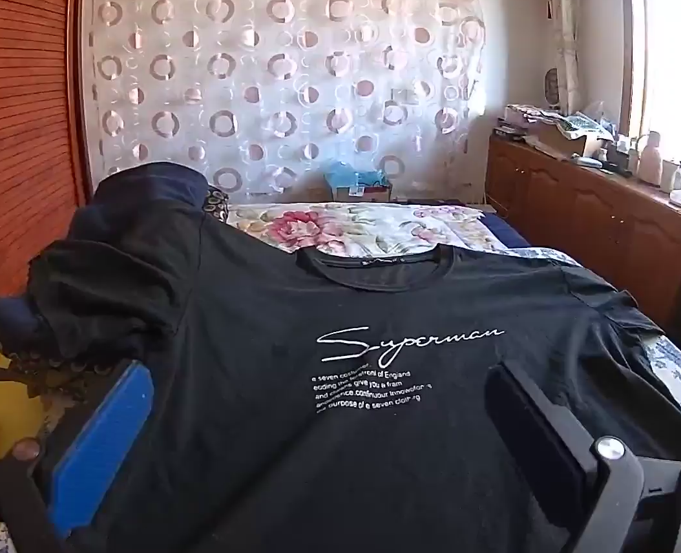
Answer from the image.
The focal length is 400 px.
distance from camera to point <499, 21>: 1.94m
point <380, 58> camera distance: 1.96m
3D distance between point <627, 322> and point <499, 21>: 2.33m
